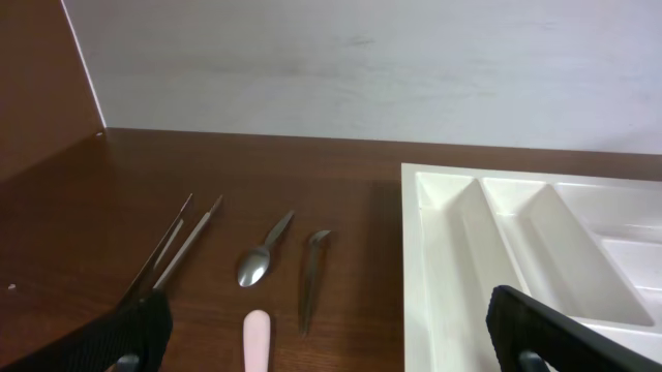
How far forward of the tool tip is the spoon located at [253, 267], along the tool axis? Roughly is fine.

19 cm.

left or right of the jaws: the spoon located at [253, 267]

Left.

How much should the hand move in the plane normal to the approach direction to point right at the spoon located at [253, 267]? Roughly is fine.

8 cm left; 15 cm down.

